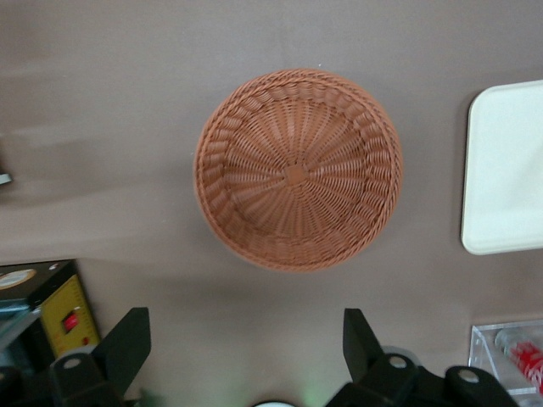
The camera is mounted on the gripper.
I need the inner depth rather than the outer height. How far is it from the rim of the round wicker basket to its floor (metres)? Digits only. 0.05
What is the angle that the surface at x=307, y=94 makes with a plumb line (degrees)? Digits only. 29
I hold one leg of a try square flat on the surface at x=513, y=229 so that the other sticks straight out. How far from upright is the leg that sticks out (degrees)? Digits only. 0
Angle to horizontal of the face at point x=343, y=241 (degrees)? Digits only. 53
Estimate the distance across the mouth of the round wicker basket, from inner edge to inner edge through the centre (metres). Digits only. 0.27
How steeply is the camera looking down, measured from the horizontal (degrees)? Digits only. 72
